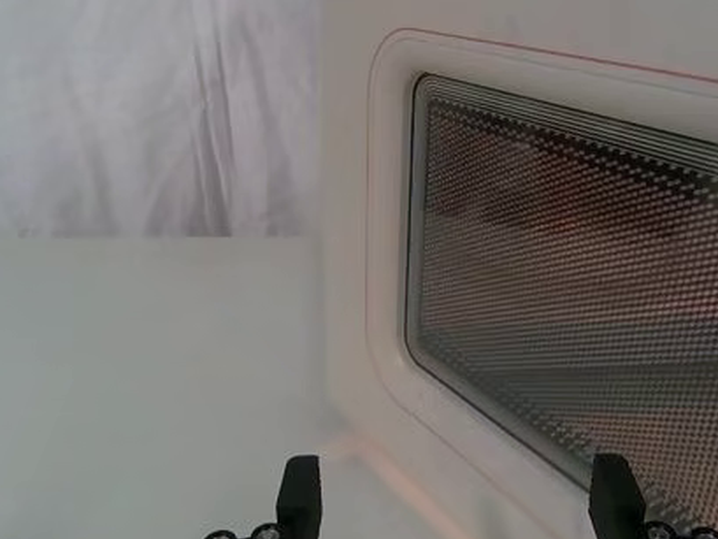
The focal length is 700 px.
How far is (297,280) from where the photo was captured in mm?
552

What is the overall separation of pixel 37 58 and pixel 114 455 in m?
0.42

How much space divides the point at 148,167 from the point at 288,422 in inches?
14.78

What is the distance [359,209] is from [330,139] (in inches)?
1.31

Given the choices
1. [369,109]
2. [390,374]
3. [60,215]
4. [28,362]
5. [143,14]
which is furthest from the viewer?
[60,215]

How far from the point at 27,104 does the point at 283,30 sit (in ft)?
0.80

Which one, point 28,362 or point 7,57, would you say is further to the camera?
point 7,57

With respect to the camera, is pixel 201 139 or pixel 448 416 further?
pixel 201 139

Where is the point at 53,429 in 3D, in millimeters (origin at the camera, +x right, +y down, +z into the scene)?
(-163, 86, 390)

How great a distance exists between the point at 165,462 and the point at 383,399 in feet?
0.40

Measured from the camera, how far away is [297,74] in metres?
0.65

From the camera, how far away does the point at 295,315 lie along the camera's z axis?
49.8 centimetres

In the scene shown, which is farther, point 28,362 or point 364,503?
point 28,362

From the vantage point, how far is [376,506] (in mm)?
331

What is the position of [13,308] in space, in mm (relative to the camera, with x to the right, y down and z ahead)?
(-244, 27, 512)

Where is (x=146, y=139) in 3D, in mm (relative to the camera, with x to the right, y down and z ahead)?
(-199, -123, 667)

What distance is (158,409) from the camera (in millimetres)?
403

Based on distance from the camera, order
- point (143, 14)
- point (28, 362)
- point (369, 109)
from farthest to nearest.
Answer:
point (143, 14)
point (28, 362)
point (369, 109)

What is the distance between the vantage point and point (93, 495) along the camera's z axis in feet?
1.13

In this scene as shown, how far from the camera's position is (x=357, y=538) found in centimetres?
31.4

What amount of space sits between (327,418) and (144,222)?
0.38 metres

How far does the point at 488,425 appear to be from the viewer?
0.870 feet

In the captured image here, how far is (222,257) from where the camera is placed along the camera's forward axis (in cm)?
59.4
